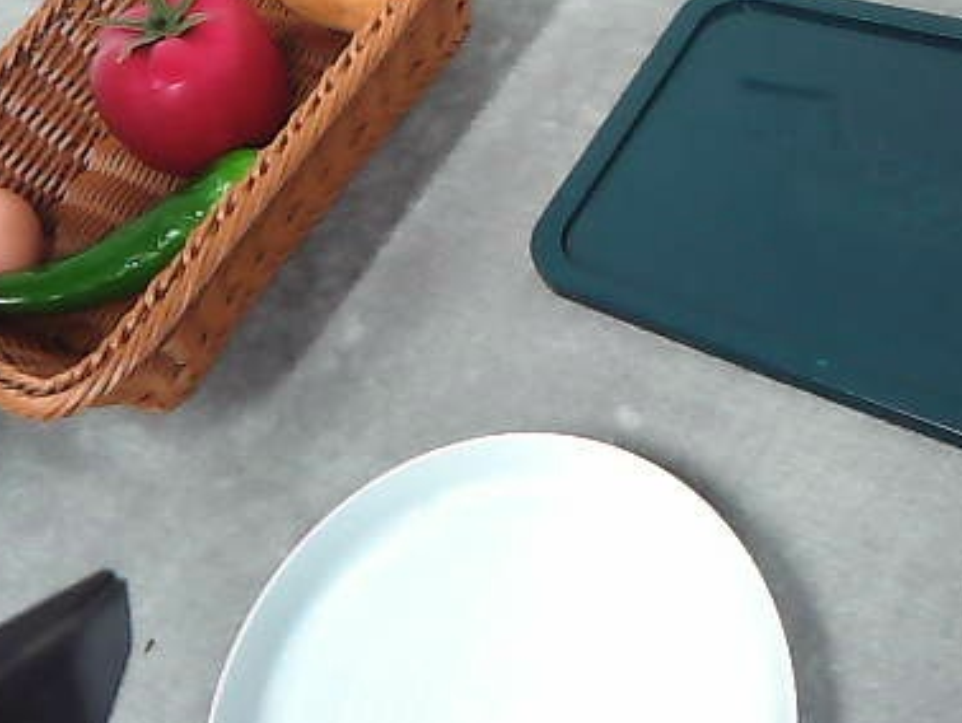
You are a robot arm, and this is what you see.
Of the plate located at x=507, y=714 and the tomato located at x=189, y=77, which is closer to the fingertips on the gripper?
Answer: the plate
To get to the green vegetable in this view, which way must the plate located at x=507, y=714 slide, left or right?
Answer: left
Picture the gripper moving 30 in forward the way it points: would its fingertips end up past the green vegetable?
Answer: yes
